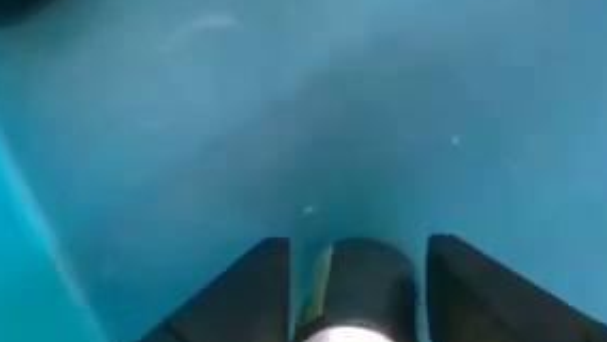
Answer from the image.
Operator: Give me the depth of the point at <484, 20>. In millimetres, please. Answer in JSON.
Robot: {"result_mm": 121}
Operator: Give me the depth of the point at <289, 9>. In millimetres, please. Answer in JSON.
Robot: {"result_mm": 123}
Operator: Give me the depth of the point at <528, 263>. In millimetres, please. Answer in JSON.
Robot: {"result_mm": 124}
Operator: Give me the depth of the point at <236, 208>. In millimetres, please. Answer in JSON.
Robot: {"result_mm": 126}
